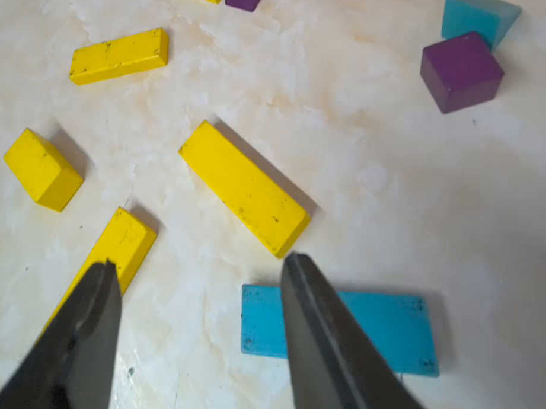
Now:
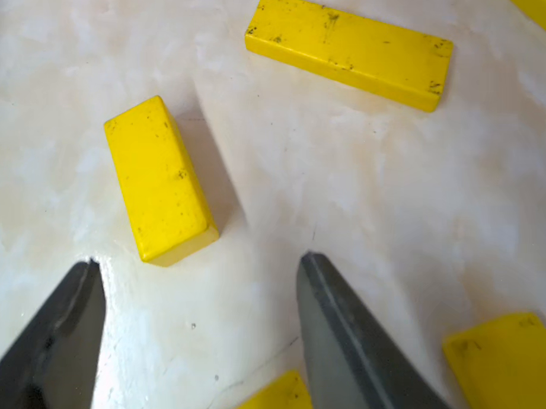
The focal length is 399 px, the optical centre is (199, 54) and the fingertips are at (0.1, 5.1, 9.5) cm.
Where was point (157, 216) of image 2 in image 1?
[36, 177]
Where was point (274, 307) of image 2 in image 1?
[116, 193]
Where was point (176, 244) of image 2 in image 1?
[51, 185]
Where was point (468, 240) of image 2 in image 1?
[190, 110]
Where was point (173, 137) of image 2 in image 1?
[38, 141]
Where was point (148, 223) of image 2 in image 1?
[32, 182]
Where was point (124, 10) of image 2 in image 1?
[8, 102]
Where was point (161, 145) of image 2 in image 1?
[33, 148]
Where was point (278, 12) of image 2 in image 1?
[82, 56]
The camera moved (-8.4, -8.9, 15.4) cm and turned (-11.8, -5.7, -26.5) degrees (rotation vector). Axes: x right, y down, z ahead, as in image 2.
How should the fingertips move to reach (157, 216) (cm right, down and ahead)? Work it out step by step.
Same point in image 1: (36, 177)
Lens distortion: small
Corrected for the turn = (36, 177) rotated by (11.8, 5.7, 26.5) degrees = (65, 20)
Shift in y = 20 - 216 = -196 px
Pixels from centre = 20 - 54 = -34 px
Depth = (focal length * move down - pixels from centre * move ahead) / shift = (399 * (-8.9) - (-34) * 15.4) / (-196) = (-3551.1 - (-523.6)) / (-196) = -3027.5 / (-196) = 15.4 cm
Right of the camera: about -1.6 cm
Down from the camera: about 5.9 cm
From the fingertips = (right, down, depth) - fingertips = (-1.6, 5.9, 15.4) - (0.1, 5.1, 9.5) = (-1.7, 0.8, 5.9) cm
Between the fingers? no
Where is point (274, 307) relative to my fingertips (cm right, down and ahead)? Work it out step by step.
Same point in image 1: (116, 193)
Lens distortion: small
Corrected for the turn = (116, 193) rotated by (11.8, 5.7, 26.5) degrees = (126, 68)
Shift in y = 68 - 307 = -239 px
Pixels from centre = 68 - 54 = 14 px
Depth = (focal length * move down - pixels from centre * move ahead) / shift = (399 * (-8.9) - 14 * 15.4) / (-239) = (-3551.1 - 215.6) / (-239) = -3766.7 / (-239) = 15.8 cm
Right of the camera: about 3.0 cm
Down from the camera: about 9.4 cm
From the fingertips = (right, down, depth) - fingertips = (3.0, 9.4, 15.8) - (0.1, 5.1, 9.5) = (2.9, 4.3, 6.3) cm
Between the fingers? no
